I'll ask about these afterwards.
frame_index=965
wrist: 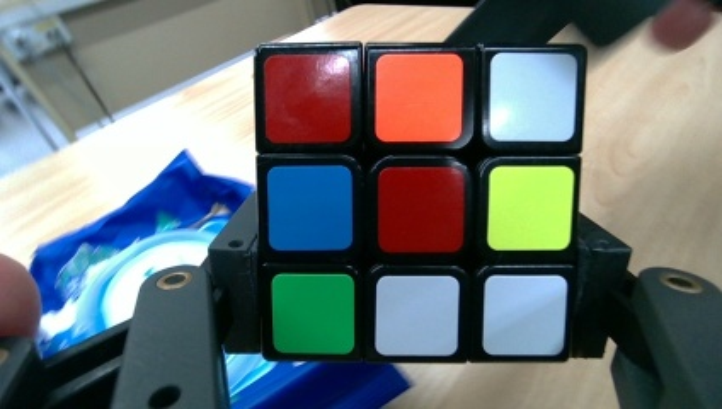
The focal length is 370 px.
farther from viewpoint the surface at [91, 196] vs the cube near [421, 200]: The surface at [91, 196].
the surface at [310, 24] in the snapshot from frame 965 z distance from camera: 73in.
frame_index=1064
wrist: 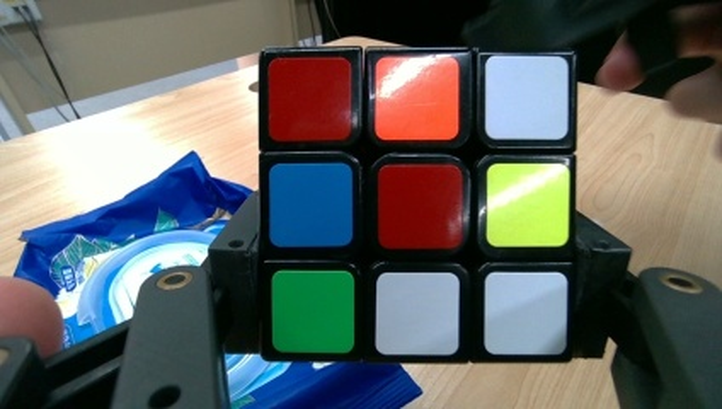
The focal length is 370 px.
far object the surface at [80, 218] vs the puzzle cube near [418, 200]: The surface at [80, 218].
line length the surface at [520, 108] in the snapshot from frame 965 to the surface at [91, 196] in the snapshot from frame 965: 14in.
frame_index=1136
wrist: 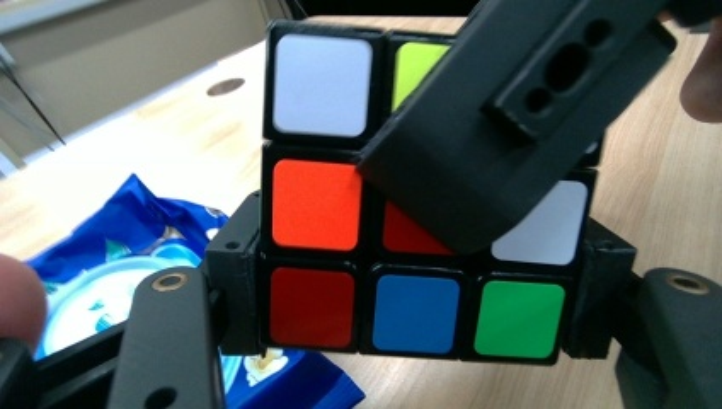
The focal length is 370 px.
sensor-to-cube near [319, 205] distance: 3in.
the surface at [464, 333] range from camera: 3in.
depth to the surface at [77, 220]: 11in.
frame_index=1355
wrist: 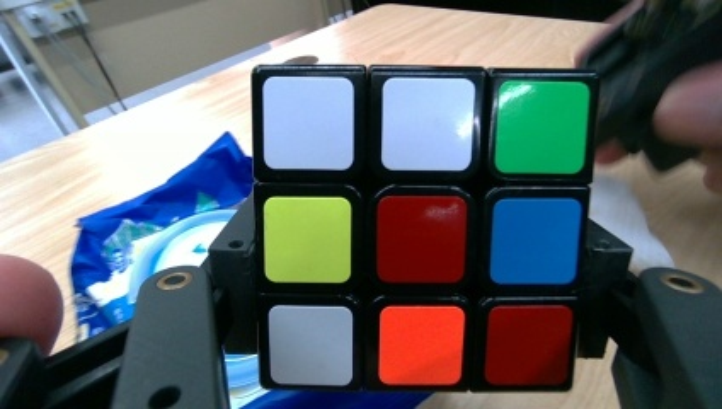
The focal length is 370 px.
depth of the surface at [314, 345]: 3in.
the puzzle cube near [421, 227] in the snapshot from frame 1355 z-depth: 3in.
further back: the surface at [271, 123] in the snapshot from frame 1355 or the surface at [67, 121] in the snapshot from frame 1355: The surface at [67, 121] in the snapshot from frame 1355.
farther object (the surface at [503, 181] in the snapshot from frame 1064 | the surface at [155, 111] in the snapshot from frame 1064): The surface at [155, 111] in the snapshot from frame 1064.
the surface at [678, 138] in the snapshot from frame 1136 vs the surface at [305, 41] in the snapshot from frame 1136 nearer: The surface at [305, 41] in the snapshot from frame 1136.
